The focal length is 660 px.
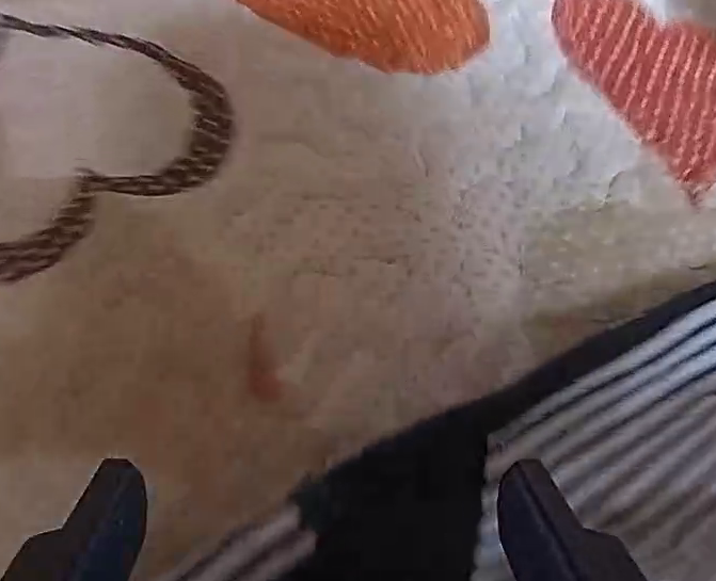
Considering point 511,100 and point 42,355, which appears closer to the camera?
point 42,355

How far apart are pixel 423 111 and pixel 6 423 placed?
146 millimetres

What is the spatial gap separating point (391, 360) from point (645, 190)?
0.311 feet

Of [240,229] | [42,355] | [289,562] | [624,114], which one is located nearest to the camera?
[289,562]

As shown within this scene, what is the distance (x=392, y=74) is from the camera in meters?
0.199

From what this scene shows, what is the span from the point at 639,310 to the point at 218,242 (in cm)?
11.4

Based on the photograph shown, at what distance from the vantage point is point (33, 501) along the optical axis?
135 millimetres

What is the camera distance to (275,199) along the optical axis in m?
0.177

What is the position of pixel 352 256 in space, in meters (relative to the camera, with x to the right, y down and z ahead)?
(-0.001, -0.009, 0.170)

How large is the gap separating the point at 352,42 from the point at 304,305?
0.096 metres

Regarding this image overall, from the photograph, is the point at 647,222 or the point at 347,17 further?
the point at 347,17

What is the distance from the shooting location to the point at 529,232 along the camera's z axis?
0.574 ft

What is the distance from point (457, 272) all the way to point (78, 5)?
17.2 cm

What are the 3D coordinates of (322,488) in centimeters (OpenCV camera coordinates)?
(-0.7, 4.3, 13.8)

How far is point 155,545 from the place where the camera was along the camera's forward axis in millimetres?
134

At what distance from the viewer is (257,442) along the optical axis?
0.482 feet

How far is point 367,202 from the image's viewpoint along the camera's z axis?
178 mm

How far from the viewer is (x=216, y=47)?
204mm

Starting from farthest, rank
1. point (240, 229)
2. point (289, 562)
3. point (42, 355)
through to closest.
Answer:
point (240, 229) > point (42, 355) > point (289, 562)

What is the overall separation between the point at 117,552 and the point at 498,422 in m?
0.089

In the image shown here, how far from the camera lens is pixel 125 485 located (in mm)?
103

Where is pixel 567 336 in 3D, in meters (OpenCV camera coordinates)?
(0.054, 0.012, 0.162)

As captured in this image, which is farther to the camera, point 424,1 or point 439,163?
point 424,1
